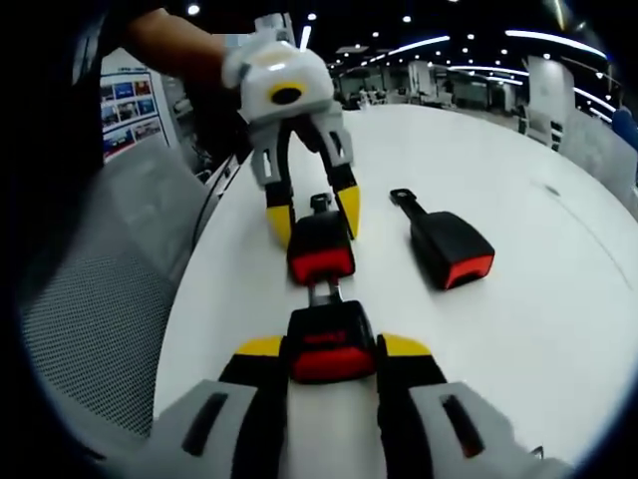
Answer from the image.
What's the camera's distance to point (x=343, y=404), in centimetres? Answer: 9.7 centimetres
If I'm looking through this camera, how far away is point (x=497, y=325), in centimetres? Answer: 10.6 centimetres
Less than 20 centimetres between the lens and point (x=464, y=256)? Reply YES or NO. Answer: YES
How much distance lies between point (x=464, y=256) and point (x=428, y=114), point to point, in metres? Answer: 1.047 metres
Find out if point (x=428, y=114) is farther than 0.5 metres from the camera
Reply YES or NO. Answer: YES
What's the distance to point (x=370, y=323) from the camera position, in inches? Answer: 5.3 inches
